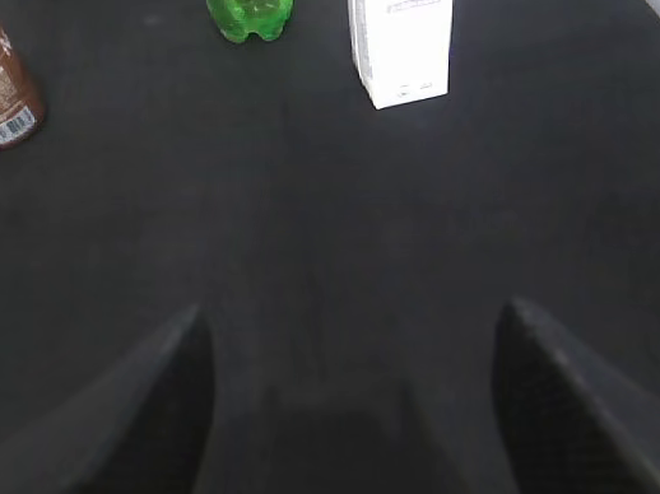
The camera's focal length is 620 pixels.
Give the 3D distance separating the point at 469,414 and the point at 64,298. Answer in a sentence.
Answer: That's roughly 21.0 cm.
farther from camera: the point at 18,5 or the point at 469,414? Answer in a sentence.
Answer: The point at 18,5 is farther.
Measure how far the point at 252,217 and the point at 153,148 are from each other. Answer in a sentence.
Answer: I'd say 8.5 cm.
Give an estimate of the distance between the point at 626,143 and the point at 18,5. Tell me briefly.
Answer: 43.3 cm
